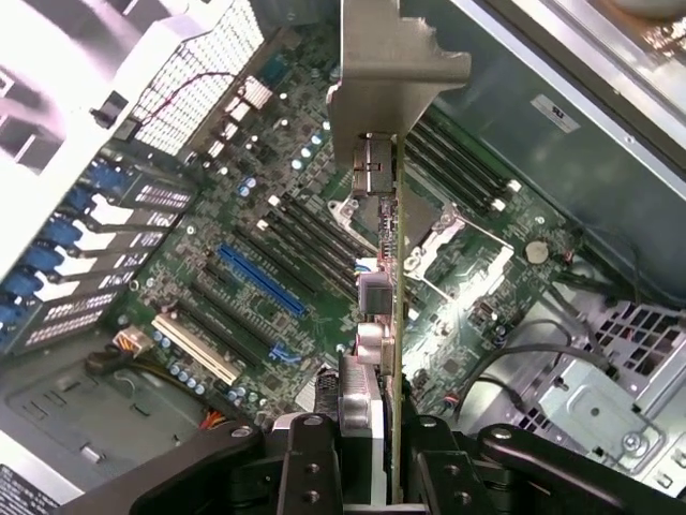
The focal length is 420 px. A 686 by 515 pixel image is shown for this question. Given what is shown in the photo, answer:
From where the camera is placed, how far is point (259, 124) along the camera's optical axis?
0.357 meters

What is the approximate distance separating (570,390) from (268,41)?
0.336m

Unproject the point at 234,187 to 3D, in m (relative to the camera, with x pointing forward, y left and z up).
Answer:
(0.361, 0.092, 0.064)

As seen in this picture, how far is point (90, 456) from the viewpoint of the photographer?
25.1 cm

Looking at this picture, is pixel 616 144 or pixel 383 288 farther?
pixel 616 144

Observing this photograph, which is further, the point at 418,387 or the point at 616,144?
the point at 418,387

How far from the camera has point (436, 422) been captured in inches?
4.36

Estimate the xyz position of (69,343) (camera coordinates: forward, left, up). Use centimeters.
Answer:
(32.0, 20.9, -6.2)

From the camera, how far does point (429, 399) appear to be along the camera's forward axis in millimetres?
370

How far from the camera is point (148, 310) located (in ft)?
1.207

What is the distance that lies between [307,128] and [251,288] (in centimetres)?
14.4

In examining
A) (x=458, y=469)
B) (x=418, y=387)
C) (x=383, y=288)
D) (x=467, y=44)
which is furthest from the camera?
(x=418, y=387)

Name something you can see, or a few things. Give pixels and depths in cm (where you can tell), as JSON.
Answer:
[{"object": "gpu", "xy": [393, 311]}, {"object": "motherboard", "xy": [269, 269], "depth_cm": 36.4}]

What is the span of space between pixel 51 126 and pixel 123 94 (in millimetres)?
222

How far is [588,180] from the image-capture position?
281 millimetres

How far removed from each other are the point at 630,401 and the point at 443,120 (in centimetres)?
25.4

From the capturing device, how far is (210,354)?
35.9 cm

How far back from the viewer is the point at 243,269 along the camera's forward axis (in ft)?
1.164
